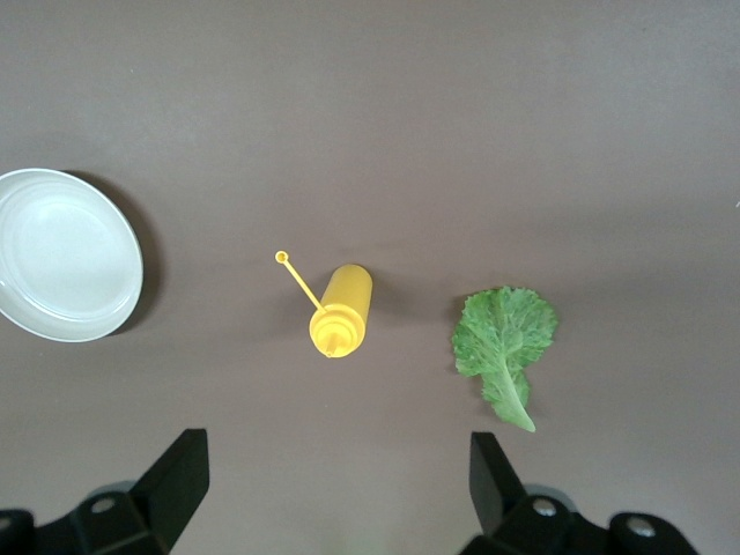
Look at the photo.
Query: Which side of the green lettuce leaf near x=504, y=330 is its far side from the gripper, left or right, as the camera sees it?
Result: right
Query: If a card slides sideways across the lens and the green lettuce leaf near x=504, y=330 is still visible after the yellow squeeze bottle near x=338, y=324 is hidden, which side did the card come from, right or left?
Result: left
